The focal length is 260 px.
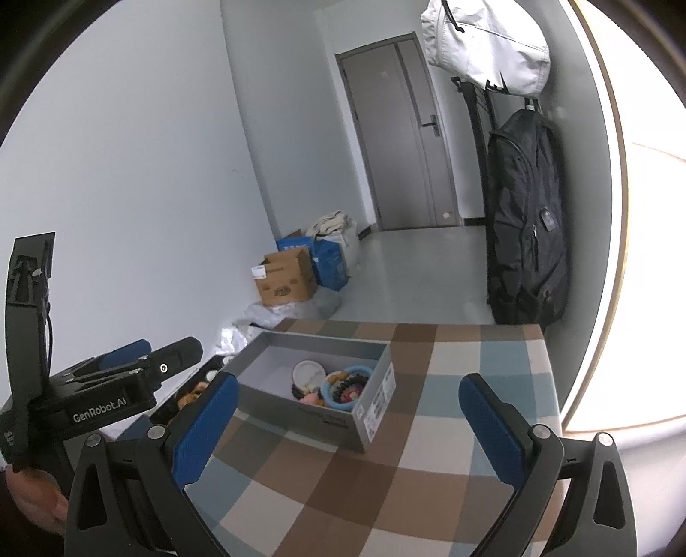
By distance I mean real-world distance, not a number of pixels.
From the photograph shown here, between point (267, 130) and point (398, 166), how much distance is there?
1379 mm

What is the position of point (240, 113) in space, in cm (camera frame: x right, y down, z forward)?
(-62.8, -105.7, 114.4)

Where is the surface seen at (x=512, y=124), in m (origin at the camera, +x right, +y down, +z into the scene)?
(0.312, -0.335, 0.355)

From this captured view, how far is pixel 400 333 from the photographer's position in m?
0.39

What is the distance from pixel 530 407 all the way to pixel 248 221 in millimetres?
1385

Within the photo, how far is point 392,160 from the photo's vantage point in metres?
2.29

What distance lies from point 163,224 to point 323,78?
207.3 centimetres

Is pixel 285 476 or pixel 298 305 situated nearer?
pixel 285 476

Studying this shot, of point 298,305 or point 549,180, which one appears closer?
point 549,180

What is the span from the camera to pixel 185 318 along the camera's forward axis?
98.0 centimetres

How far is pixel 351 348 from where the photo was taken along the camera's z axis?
0.29 meters

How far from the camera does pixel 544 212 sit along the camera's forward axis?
1.114ft

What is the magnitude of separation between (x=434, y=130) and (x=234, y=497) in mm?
2625

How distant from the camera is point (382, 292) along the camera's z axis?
1.46 meters

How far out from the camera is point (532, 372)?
9.44 inches

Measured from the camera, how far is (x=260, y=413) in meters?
0.27

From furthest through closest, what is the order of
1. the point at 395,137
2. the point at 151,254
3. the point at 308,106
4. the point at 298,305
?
the point at 395,137 → the point at 308,106 → the point at 298,305 → the point at 151,254

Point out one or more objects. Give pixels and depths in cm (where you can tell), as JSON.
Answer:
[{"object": "blue ring", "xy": [332, 391]}, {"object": "box", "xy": [301, 411], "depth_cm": 22.2}]
